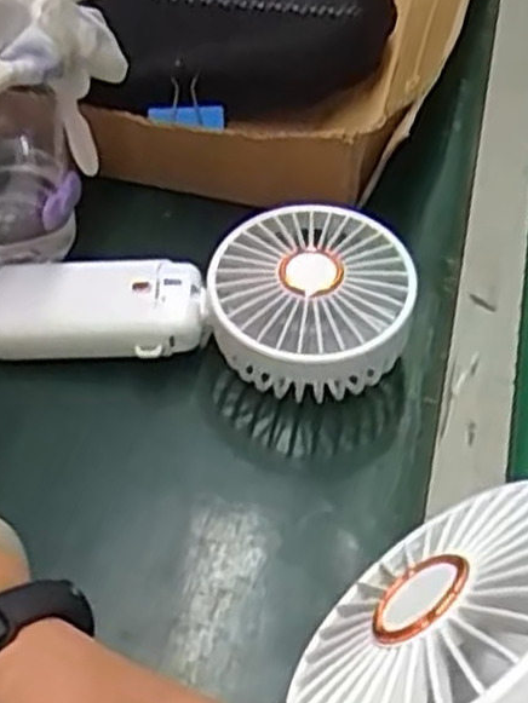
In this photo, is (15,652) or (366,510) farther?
(366,510)

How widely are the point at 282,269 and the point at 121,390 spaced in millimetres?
92

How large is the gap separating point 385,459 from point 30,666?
0.19 m

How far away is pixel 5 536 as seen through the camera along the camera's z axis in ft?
1.07

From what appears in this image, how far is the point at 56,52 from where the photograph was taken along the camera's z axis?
357mm

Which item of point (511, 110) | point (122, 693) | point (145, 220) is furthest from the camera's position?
point (511, 110)

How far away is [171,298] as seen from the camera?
16.41 inches

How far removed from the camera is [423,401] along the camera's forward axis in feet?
1.41

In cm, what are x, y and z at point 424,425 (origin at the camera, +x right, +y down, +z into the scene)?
(6.9, 3.2, 42.4)

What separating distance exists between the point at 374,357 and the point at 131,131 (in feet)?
0.53

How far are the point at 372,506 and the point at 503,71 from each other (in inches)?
13.51

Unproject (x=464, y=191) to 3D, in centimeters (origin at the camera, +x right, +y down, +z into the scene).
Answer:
(10.7, -8.6, 51.9)

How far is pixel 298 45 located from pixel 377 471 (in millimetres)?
238

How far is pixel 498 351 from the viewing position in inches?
18.18

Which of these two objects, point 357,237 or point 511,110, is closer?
point 357,237

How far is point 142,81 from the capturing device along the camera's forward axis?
0.49 meters

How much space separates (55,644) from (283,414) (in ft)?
0.57

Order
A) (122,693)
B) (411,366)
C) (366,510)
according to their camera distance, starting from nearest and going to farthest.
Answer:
1. (122,693)
2. (366,510)
3. (411,366)

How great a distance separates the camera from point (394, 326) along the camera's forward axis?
39.9 centimetres

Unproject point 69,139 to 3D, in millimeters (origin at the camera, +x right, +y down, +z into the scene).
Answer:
(-86, -93, 417)

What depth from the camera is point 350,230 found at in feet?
1.43

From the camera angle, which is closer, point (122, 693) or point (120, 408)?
point (122, 693)

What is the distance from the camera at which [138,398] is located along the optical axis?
1.412 ft
